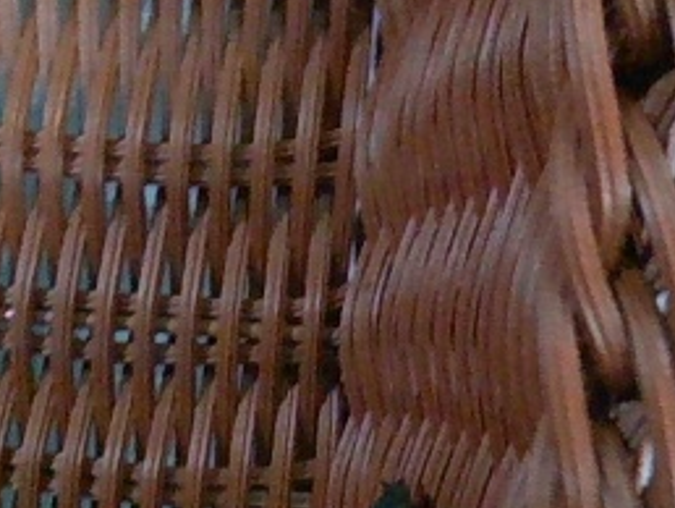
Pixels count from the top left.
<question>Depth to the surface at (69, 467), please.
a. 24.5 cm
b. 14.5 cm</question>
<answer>b</answer>
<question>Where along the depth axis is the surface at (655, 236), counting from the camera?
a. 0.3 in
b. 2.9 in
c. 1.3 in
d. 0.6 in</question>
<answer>b</answer>
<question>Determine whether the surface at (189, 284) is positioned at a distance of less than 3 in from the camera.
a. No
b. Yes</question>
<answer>a</answer>
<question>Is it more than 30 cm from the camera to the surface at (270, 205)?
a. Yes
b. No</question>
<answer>b</answer>
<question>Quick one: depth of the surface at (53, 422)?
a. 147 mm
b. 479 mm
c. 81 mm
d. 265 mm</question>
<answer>a</answer>
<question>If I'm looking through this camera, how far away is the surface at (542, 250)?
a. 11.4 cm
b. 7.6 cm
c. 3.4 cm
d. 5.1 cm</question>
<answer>b</answer>
